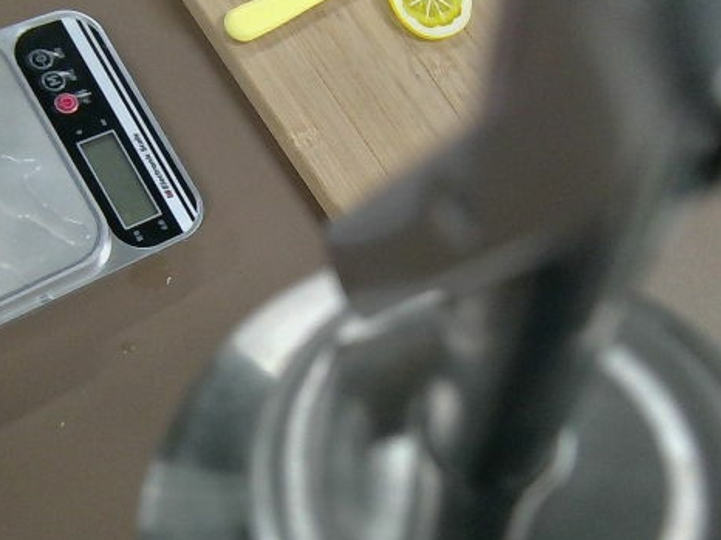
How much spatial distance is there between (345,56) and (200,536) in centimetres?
33.1

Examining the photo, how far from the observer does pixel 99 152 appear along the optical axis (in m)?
0.381

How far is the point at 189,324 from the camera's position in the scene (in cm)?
39.0

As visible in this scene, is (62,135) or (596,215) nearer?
(596,215)

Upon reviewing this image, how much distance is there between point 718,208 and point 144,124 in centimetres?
40.3

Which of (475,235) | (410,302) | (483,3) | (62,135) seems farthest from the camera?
(483,3)

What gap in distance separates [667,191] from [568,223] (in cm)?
1.6

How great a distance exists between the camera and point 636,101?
0.339 ft

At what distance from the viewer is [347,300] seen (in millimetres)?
212

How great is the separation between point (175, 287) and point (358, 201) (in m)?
0.113

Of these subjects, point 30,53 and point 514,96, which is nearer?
point 514,96

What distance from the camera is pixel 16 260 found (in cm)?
33.7

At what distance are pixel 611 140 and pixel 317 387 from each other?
0.118m

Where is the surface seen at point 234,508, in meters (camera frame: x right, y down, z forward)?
(-0.035, 0.066, 0.195)

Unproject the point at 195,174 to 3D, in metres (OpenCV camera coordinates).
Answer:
(-0.096, -0.056, 0.417)

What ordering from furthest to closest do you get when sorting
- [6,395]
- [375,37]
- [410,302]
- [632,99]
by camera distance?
[375,37] → [6,395] → [410,302] → [632,99]

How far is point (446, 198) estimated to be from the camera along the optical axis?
0.461ft

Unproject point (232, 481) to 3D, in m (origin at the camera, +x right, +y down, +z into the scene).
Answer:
(-0.036, 0.061, 0.202)

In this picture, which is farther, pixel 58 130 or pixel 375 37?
pixel 375 37

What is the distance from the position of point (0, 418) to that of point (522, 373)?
0.294 meters

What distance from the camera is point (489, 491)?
18.0cm

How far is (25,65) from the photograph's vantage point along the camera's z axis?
0.383 meters

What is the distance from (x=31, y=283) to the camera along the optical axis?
0.336 metres
